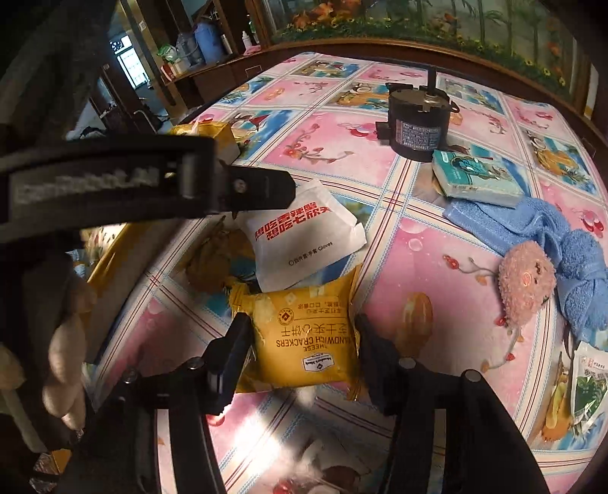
[request] Estimate depth: the spot at (451, 271).
[reply] 12.6 cm
[request] Locate the yellow cracker packet and estimate the distance from the camera (cm).
[reply] (304, 338), 10.0 cm
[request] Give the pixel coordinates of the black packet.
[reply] can't see any black packet
[request] If I'm looking through this camera, how far away is the black motor?
[reply] 14.6 cm
[request] Which is closer to the camera if you compare the spot at (132, 260) and the spot at (353, 97)?
[reply] the spot at (132, 260)
